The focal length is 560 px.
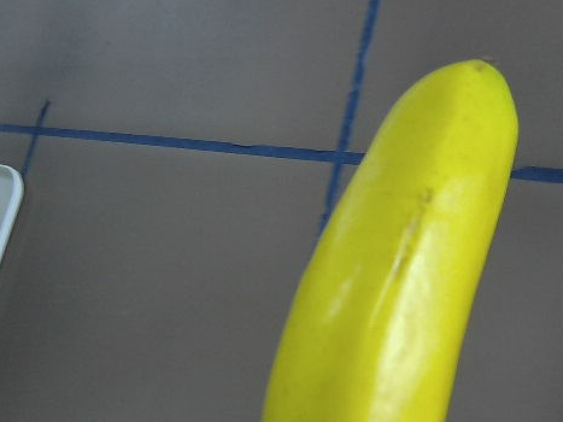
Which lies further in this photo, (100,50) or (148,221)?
(100,50)

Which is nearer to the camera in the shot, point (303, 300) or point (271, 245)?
point (303, 300)

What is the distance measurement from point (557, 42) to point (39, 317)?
0.54 metres

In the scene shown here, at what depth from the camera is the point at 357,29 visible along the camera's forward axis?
1.565ft

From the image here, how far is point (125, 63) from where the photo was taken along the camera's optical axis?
61.9 cm

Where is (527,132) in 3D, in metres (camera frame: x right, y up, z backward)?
(0.170, 0.055, -0.383)

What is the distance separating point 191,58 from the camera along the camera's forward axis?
0.57 m

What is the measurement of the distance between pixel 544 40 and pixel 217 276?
0.31m

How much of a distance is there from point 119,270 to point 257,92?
0.707 feet

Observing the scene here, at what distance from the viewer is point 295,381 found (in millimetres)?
122

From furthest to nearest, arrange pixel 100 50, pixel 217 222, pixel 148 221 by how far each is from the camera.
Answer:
pixel 100 50 → pixel 148 221 → pixel 217 222

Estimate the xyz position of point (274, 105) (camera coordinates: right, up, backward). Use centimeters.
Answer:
(-0.6, 9.4, -50.0)

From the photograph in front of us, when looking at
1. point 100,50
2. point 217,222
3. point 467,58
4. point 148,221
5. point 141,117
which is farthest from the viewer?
point 100,50

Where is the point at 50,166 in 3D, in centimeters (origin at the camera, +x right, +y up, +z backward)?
(-26.2, 5.0, -63.7)

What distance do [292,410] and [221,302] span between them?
0.36 meters

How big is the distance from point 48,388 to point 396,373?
1.696ft

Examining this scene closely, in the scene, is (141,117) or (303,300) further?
(141,117)

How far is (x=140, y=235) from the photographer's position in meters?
0.54

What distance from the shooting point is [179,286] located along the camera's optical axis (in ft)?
1.64

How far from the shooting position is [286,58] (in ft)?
1.67

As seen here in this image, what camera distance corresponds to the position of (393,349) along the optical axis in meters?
0.12

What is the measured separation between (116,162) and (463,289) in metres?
0.51

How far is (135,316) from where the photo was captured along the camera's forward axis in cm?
51.4
